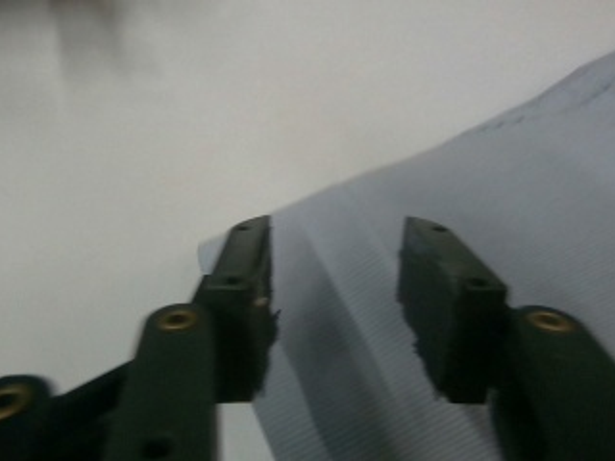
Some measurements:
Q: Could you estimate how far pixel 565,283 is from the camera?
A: Approximately 13.9 centimetres.
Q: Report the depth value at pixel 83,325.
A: Approximately 16.7 centimetres.
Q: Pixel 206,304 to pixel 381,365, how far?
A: Approximately 6.8 centimetres.
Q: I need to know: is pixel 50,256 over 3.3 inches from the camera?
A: Yes.
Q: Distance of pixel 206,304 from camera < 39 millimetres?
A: No.
